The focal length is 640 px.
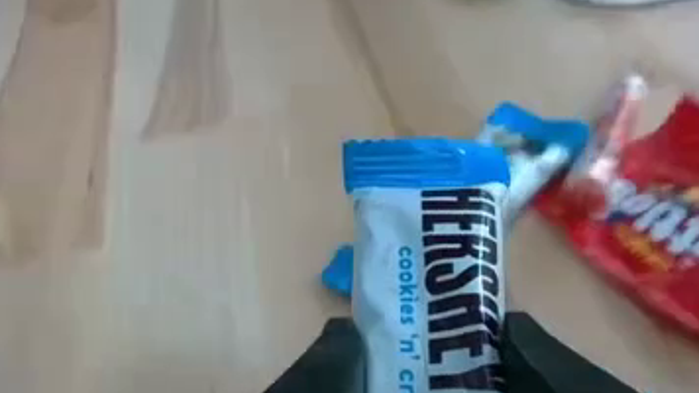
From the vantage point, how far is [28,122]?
23.7cm

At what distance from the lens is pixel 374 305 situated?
97 mm

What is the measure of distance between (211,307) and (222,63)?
120 mm

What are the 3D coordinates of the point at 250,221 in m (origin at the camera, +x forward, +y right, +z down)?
(0.195, -0.030, 0.008)

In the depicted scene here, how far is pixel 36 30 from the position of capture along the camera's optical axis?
0.935 ft

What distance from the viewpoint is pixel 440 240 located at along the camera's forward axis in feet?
0.334

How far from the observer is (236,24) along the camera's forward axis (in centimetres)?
28.1

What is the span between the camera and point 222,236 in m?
0.191

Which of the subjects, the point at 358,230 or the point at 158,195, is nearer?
the point at 358,230

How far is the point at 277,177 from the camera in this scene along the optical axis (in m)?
0.208

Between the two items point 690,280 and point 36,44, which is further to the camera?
point 36,44

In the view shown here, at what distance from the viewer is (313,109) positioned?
23.5cm

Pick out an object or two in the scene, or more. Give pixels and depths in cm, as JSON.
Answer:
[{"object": "blue-and-white wrapped candy bar", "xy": [440, 321], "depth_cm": 9.4}]

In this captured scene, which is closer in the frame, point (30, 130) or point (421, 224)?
point (421, 224)

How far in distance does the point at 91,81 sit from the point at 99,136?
0.119 feet

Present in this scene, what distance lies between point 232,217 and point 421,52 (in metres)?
0.109

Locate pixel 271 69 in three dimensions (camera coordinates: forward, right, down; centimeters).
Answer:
(25.4, -3.0, -4.9)
